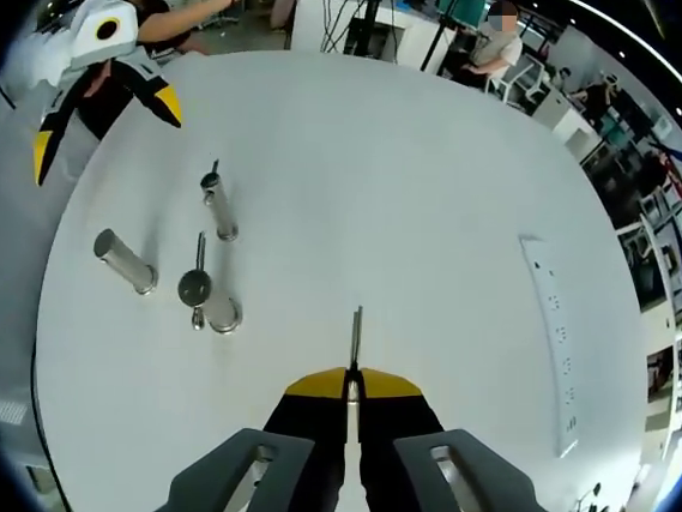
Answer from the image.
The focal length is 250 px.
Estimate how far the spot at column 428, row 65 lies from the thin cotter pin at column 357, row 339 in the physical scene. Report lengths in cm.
214.6 cm
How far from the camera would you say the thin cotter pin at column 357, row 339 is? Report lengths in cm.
17.5 cm
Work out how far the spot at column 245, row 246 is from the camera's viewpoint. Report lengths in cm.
19.2 cm
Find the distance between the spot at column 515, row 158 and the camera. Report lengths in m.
0.360 m
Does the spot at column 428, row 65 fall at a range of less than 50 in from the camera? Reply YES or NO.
NO
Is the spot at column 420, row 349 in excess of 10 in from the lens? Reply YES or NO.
NO
